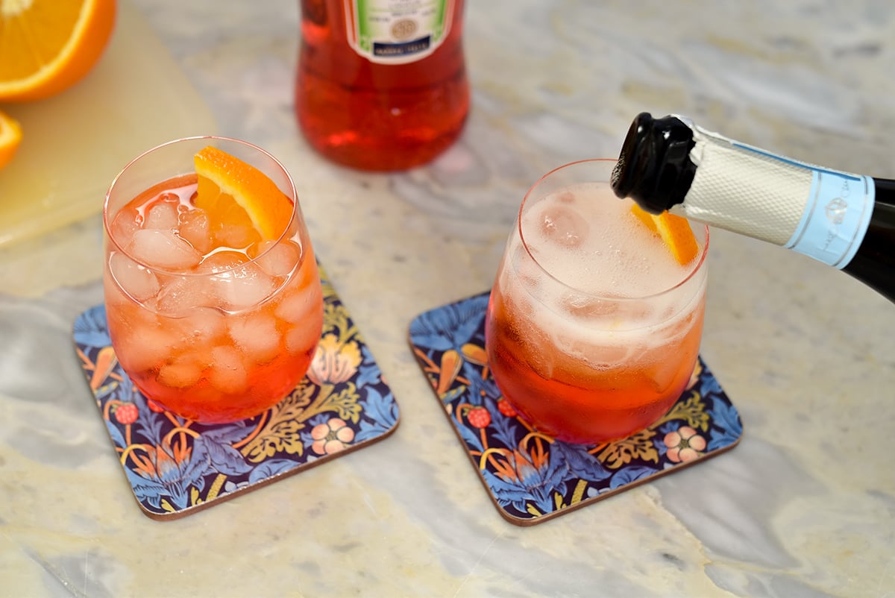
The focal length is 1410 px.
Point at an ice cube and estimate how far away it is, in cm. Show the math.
Position in the image: (162, 250)
Endpoints: (130, 241), (200, 259)
Apparent span = sqrt((200 - 130)**2 + (259 - 241)**2) = 72 px
Physical span ~ 2.7 cm
Depth = focal length * physical span / apparent span = 1410 * 2.7 / 72 = 52.9 cm
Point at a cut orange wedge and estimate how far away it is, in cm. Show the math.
Position in the image: (240, 194)
Endpoints: (193, 160), (286, 227)
Apparent span = sqrt((286 - 193)**2 + (227 - 160)**2) = 115 px
Physical span ~ 4.4 cm
Depth = focal length * physical span / apparent span = 1410 * 4.4 / 115 = 53.9 cm
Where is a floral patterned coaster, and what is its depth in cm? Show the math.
Position in the image: (541, 456)
Endpoints: (426, 376), (732, 446)
Apparent span = sqrt((732 - 426)**2 + (446 - 376)**2) = 314 px
Physical span ~ 13.4 cm
Depth = focal length * physical span / apparent span = 1410 * 13.4 / 314 = 60.2 cm
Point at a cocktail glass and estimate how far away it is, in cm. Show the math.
Position in the image: (207, 290)
Endpoints: (154, 148), (253, 414)
Apparent span = sqrt((253 - 154)**2 + (414 - 148)**2) = 284 px
Physical span ~ 11.0 cm
Depth = focal length * physical span / apparent span = 1410 * 11.0 / 284 = 54.6 cm
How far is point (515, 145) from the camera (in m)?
0.727
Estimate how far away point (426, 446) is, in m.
0.607
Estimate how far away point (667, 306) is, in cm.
52.5
